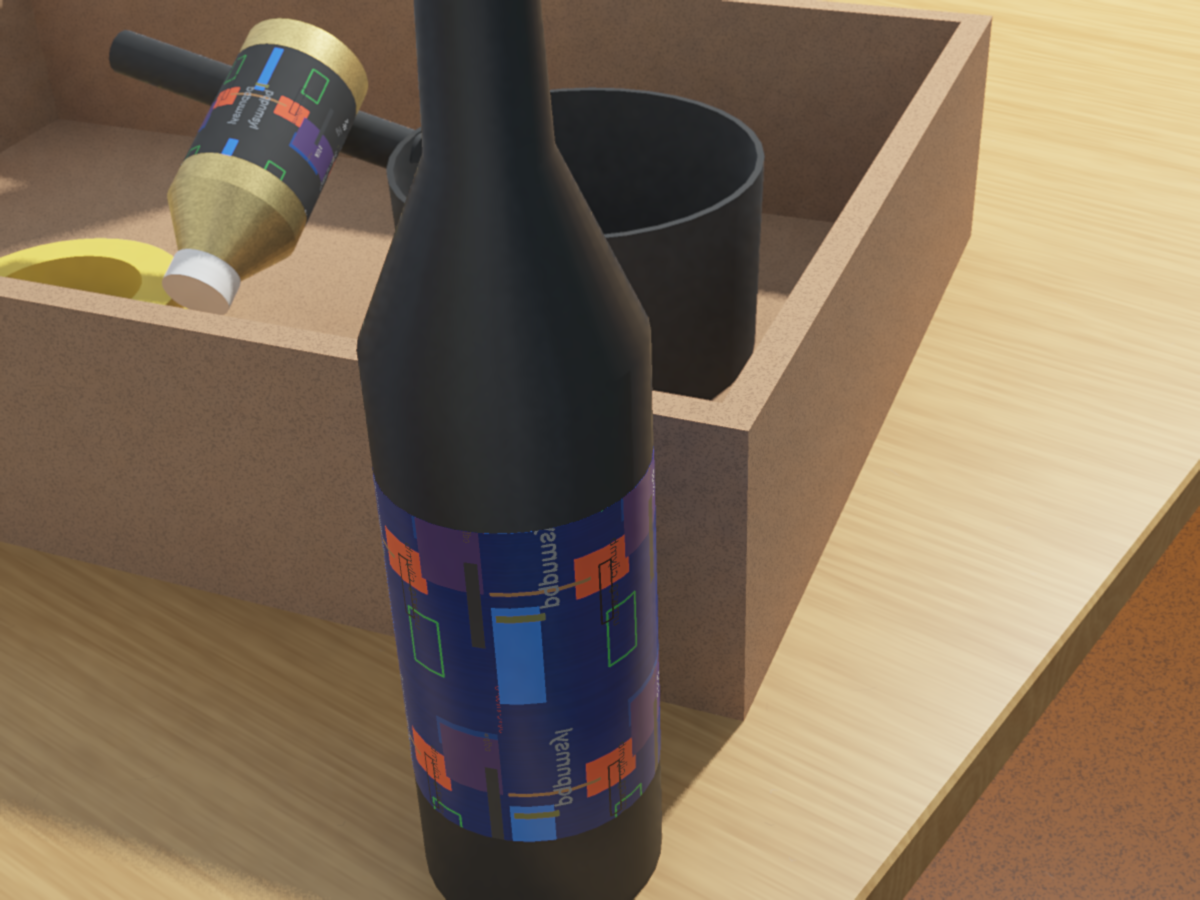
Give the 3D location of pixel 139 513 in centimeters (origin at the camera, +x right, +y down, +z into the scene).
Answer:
(-17.8, 2.4, 62.8)

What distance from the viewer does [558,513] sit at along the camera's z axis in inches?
16.07

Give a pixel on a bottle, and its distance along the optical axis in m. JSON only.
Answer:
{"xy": [260, 160], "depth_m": 0.691}

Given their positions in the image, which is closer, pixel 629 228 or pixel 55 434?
pixel 55 434

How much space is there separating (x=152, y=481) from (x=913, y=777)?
11.79 inches

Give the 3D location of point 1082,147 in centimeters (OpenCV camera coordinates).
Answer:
(28.5, -17.9, 96.4)

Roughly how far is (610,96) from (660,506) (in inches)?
13.21

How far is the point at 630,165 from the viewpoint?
81.9cm

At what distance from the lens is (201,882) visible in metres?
0.513

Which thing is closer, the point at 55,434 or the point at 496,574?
the point at 496,574

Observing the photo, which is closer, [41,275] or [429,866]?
[429,866]

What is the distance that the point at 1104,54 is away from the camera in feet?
3.576

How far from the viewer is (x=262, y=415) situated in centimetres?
57.5

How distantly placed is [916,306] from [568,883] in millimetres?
364

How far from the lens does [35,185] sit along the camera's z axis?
96.6cm

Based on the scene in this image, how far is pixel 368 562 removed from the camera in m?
0.594

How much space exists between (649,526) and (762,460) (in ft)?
0.304

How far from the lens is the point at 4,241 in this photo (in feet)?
2.964
